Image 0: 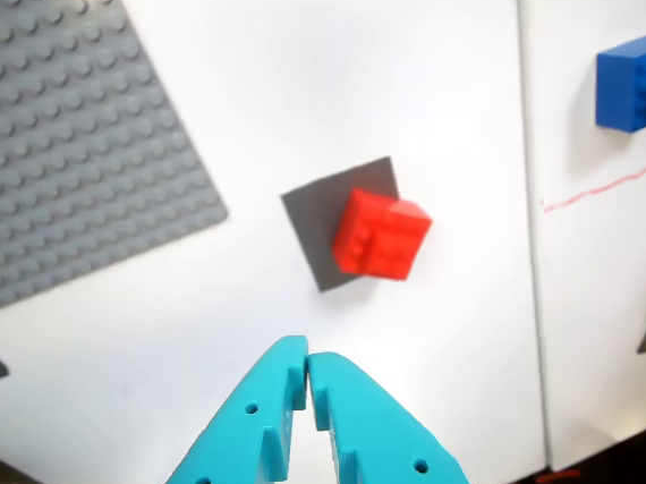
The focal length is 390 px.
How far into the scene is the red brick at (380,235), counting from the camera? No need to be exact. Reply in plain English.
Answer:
Estimated at 14 cm.
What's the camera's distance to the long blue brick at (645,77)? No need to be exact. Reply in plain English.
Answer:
Looks like 14 cm.
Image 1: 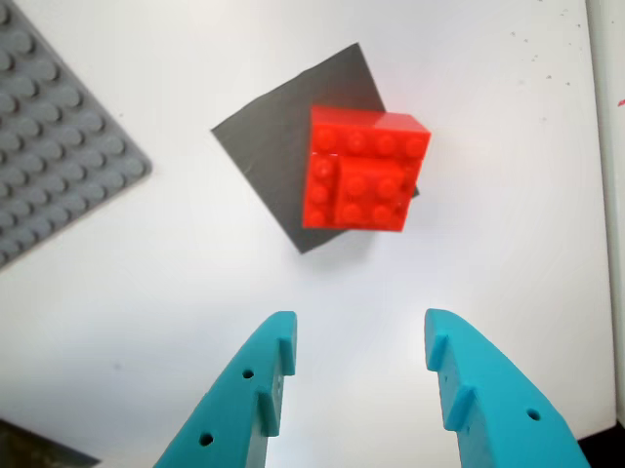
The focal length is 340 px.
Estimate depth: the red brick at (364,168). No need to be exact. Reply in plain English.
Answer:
Looks like 8 cm.
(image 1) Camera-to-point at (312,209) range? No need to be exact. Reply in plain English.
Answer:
That's 9 cm.
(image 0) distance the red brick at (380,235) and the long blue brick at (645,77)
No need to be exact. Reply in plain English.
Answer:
Roughly 11 cm in a straight line.
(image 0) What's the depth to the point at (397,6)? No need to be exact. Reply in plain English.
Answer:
Looks like 13 cm.
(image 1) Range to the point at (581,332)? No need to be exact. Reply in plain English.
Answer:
The camera is 16 cm from the point at (581,332).
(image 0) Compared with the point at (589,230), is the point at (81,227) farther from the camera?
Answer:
no
